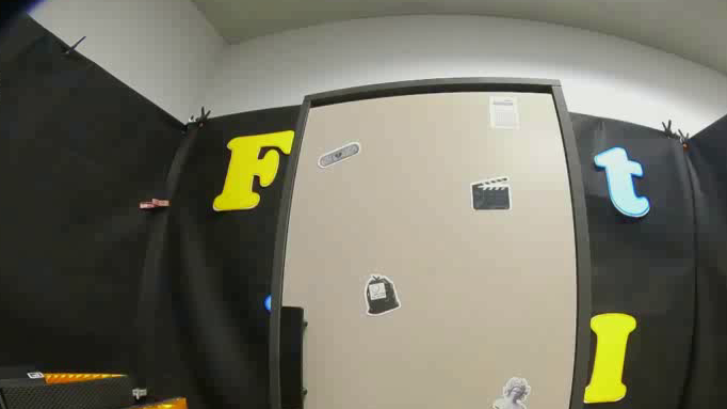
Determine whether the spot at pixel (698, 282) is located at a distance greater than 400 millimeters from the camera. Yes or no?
yes
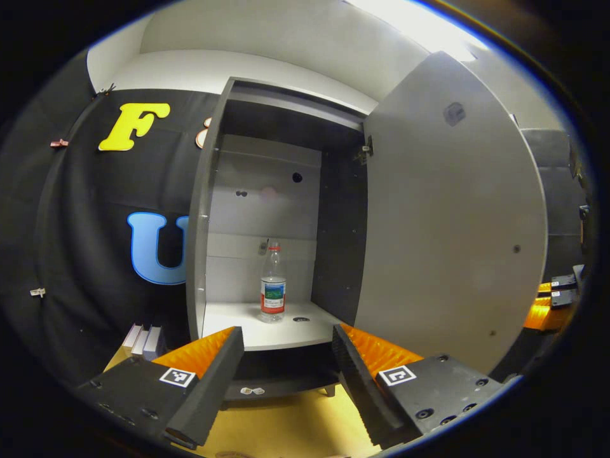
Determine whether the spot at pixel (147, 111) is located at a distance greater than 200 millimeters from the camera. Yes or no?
yes
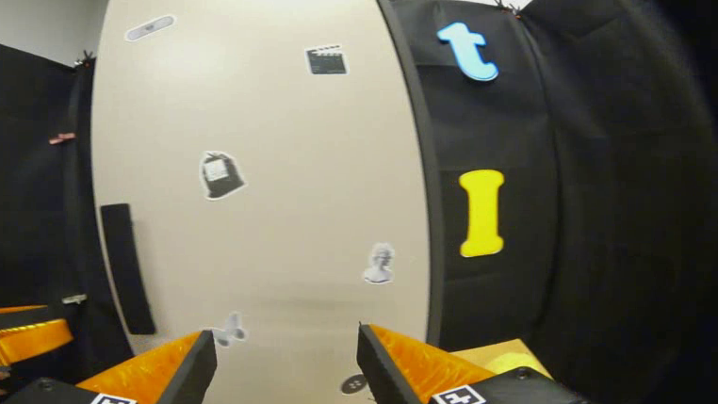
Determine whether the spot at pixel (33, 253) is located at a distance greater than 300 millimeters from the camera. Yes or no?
yes
